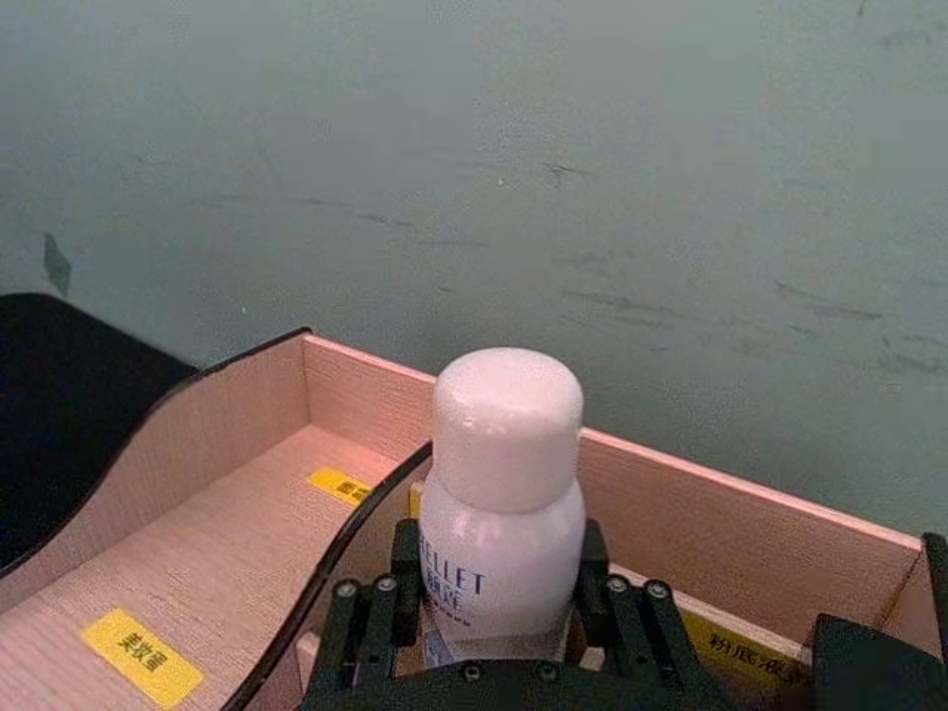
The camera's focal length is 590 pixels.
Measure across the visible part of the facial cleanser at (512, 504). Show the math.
Physical size ≈ 3.8 cm
Edges: (421, 507), (582, 503)
Size in pixels = sqrt((582 - 421)^2 + (507 - 503)^2) = 161 px
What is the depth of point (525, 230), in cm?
30.4
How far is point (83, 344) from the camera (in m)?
0.579
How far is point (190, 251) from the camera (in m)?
0.490
